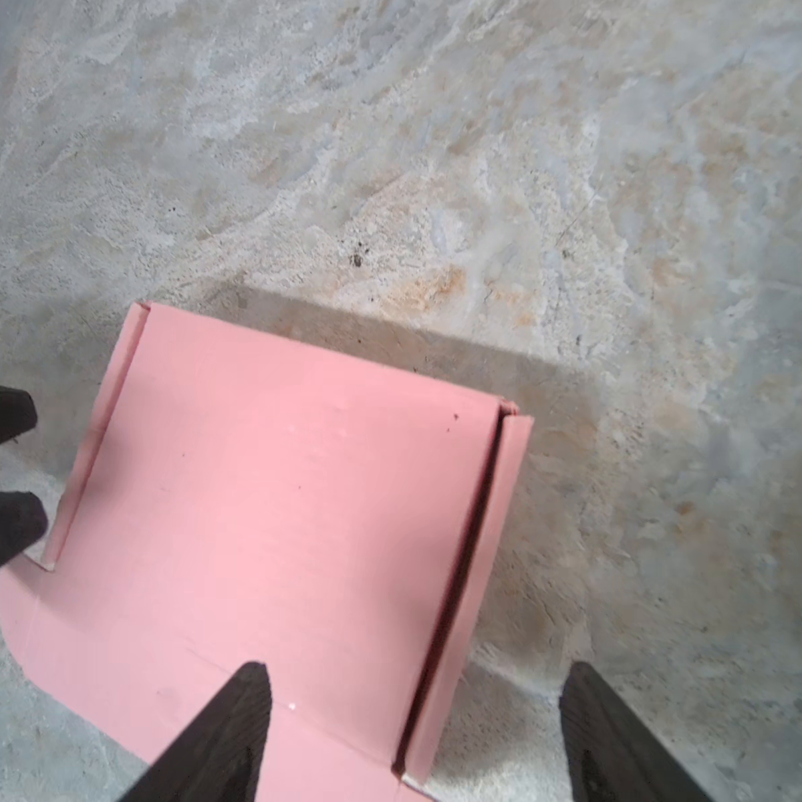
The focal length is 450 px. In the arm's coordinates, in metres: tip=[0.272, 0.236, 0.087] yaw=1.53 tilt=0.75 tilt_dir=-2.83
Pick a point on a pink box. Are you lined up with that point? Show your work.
Pink box: pixel (280, 516)
Spot straight below the gripper: (436, 653)
Offset right in the picture ≈ -0.051 m
Offset up in the picture ≈ 0.036 m
Picture right, in the arm's axes = (cos(yaw), sin(yaw)) = (cos(1.53), sin(1.53)) = (0.041, 0.999)
Picture up, in the arm's axes = (-sin(yaw), cos(yaw)) = (-0.999, 0.041)
Move = offset right · picture right + offset up · picture up = -0.051 · (0.041, 0.999) + 0.036 · (-0.999, 0.041) = (-0.038, -0.049) m
Target = tip + move = (0.272, 0.236) + (-0.038, -0.049) = (0.234, 0.187) m
Length of the move = √((-0.038)² + (-0.049)²) = 0.062 m
Lined up (within 0.02 m)? 0.062 ≥ 0.02, so no
